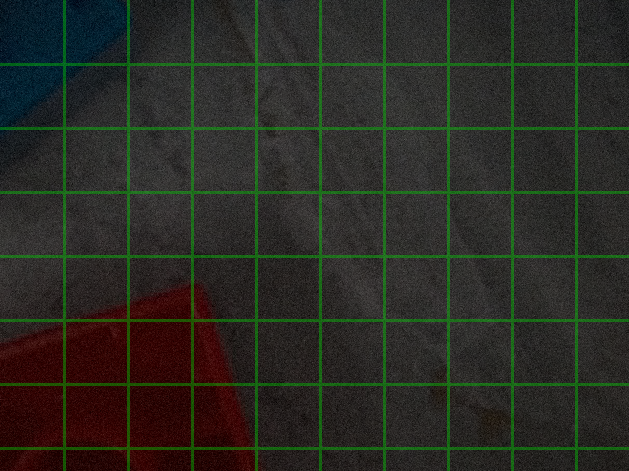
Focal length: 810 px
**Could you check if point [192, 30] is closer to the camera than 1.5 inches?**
no

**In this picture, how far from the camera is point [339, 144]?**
~3.6 inches

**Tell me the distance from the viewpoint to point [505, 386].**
~3.8 inches

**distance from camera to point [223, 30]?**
~3.5 inches

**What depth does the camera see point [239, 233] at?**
~3.6 inches

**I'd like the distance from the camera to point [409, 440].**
~3.8 inches

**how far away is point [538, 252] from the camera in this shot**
~3.8 inches

